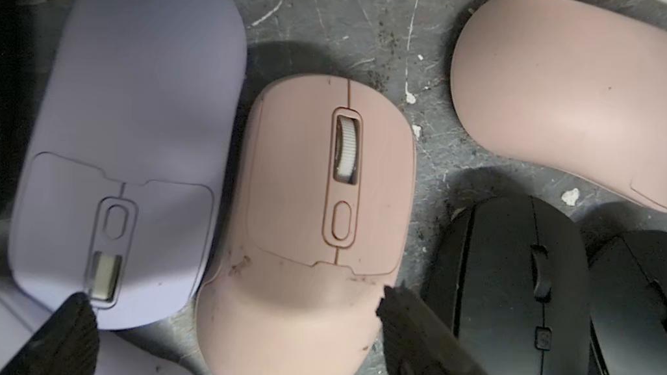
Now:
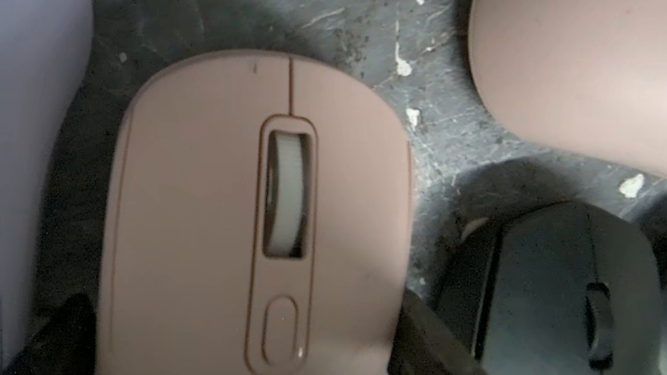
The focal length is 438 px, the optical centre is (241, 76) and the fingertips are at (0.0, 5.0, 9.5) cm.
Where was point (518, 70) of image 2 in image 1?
[480, 100]
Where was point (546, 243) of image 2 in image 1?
[503, 215]
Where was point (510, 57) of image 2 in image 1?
[474, 92]
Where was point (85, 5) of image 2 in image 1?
[235, 43]
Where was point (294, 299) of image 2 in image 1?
[349, 205]
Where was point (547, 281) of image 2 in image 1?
[504, 240]
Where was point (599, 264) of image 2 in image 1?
[540, 232]
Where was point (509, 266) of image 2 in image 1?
[479, 229]
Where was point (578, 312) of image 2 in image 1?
[526, 263]
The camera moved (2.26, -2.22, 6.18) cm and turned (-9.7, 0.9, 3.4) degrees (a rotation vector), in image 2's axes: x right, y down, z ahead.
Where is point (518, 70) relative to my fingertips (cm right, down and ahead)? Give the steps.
Same point in image 1: (480, 100)
Lens distortion: small
With the camera's turn undone = (480, 100) rotated by (9.7, -0.9, -3.4) degrees = (472, 12)
Disparity in y = 12 - 70 = -58 px
Pixels from centre = 12 - 76 = -64 px
Depth = (focal length * move down - pixels from centre * move ahead) / disparity = (438 * (-2.22) - (-64) * 6.18) / (-58) = (-972.36 - (-395.52)) / (-58) = -576.84 / (-58) = 9.9 cm
Right of the camera = (x - centre x) * depth / focal length = (518 - 241) * 9.9 / 438 = 6.3 cm
Down from the camera = (y - centre y) * depth / focal length = (70 - 76) * 9.9 / 438 = -0.1 cm
Offset = (right, down, depth) - fingertips = (6.3, -0.1, 9.9) - (0.0, 5.0, 9.5) = (6.3, -5.1, 0.4) cm
Would closing now pinch that exact spot? no
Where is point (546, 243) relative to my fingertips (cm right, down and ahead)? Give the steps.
Same point in image 1: (503, 215)
Lens distortion: small
With the camera's turn undone = (503, 215) rotated by (9.7, -0.9, -3.4) degrees = (490, 121)
Disparity in y = 121 - 243 = -122 px
Pixels from centre = 121 - 76 = 45 px
Depth = (focal length * move down - pixels from centre * move ahead) / disparity = (438 * (-2.22) - 45 * 6.18) / (-122) = (-972.36 - 278.1) / (-122) = -1250.46 / (-122) = 10.2 cm
Right of the camera ≈ 7.1 cm
Down from the camera ≈ 3.7 cm
Offset = (right, down, depth) - fingertips = (7.1, 3.7, 10.2) - (0.0, 5.0, 9.5) = (7.1, -1.3, 0.7) cm
Would closing now pinch that exact spot? no
